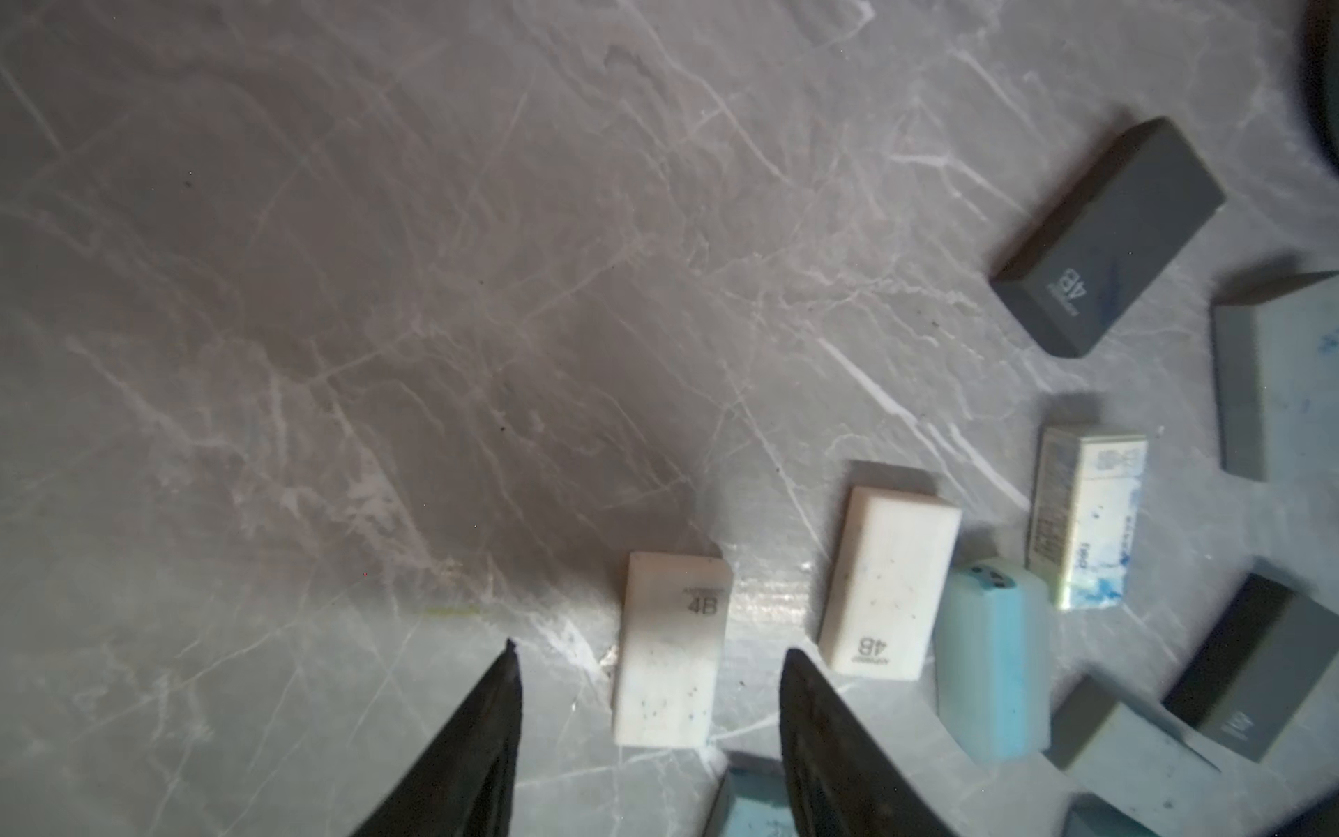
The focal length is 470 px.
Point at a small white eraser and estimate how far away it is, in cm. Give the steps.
Position in the image: (899, 533)
Endpoints: (868, 677), (908, 493)
Apparent size = sqrt((908 - 868)^2 + (677 - 493)^2) = 188 px
Physical size ≈ 4.6 cm
Distance = focal length * physical size / apparent size = 470 * 4.6 / 188 = 11.5 cm
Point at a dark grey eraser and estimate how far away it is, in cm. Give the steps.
Position in the image: (1146, 199)
Endpoints: (1065, 198), (1154, 278)
Apparent size = sqrt((1154 - 1065)^2 + (278 - 198)^2) = 120 px
Physical size ≈ 2.6 cm
Distance = focal length * physical size / apparent size = 470 * 2.6 / 120 = 10.2 cm
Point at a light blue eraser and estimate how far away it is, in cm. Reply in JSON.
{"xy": [992, 629], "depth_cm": 11.3}
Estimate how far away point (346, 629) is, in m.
0.115
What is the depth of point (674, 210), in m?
0.105
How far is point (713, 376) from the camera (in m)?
0.112
